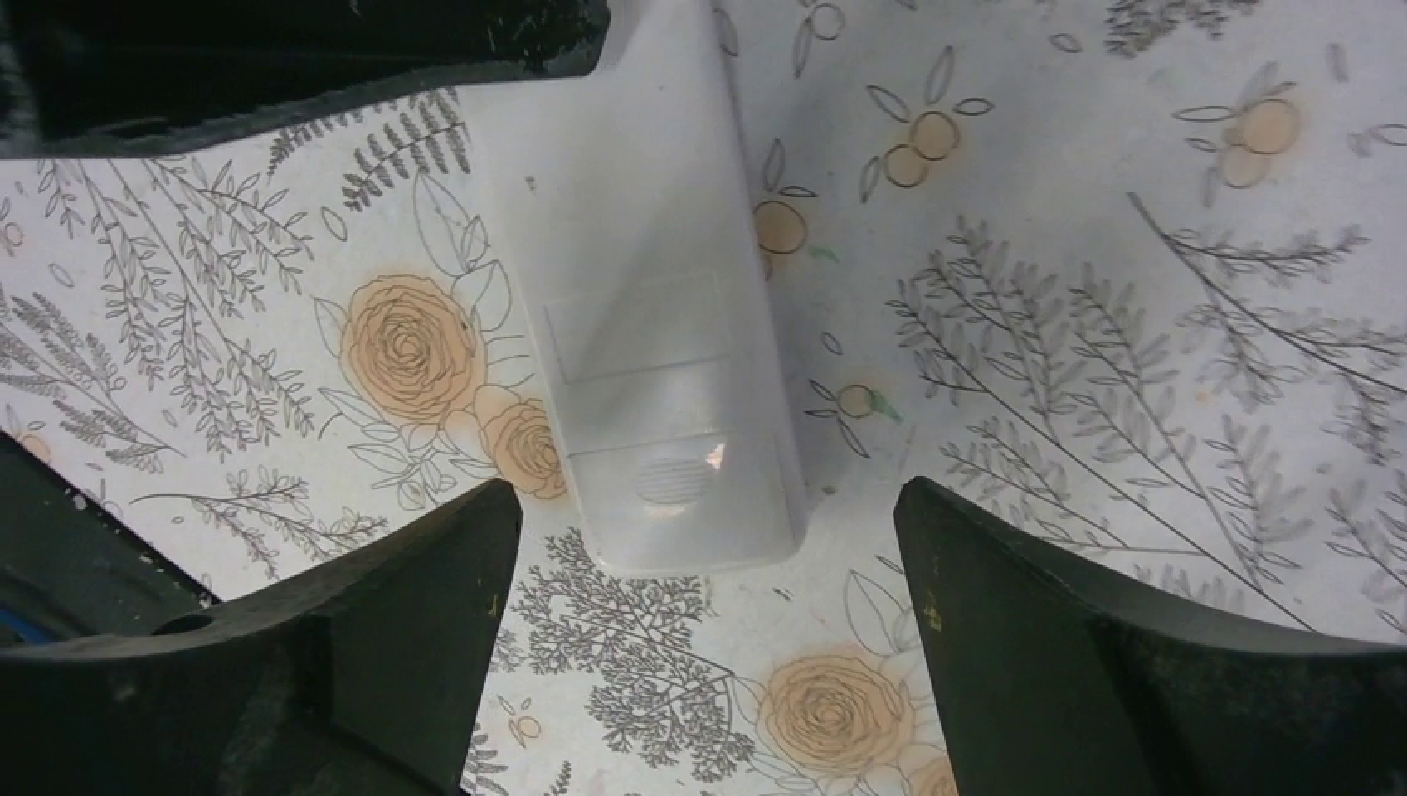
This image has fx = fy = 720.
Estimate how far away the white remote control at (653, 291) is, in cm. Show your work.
Actual size ~ 5.1 cm
Opposite edges: (530, 318), (761, 268)
Apparent size = sqrt((761 - 530)**2 + (318 - 268)**2) = 236 px
Depth = focal length * actual size / apparent size = 720 * 5.1 / 236 = 15.6 cm
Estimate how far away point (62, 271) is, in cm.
19.7
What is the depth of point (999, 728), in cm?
9.8
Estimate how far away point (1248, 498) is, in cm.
15.5
